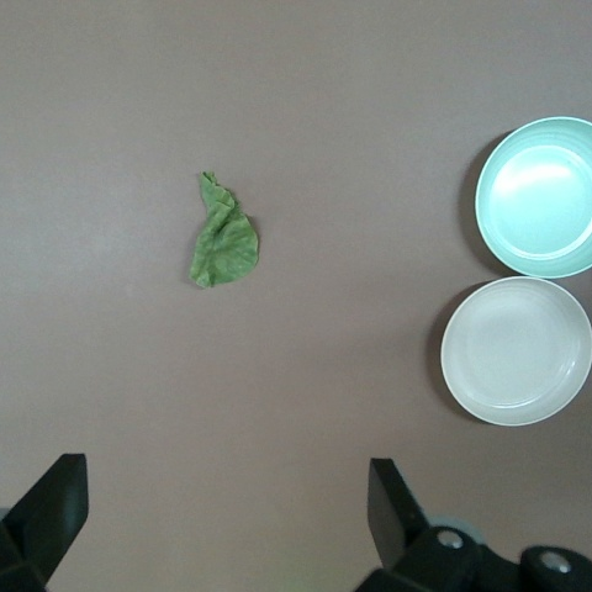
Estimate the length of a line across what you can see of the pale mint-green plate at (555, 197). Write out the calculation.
Real span ~ 19.6 cm
Edges: (555, 117), (555, 276)
Span in pixels = 276 - 117 = 159 px
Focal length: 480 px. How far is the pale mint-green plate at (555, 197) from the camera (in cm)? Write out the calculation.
Distance from the camera = focal length * real span / span in pixels = 480 * 19.6 / 159 = 59.2 cm
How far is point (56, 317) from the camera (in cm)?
63.9
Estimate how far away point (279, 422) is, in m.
0.65
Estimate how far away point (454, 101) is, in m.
0.60
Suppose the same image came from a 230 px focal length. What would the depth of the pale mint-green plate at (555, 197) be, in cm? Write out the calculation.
Distance from the camera = focal length * real span / span in pixels = 230 * 19.6 / 159 = 28.4 cm
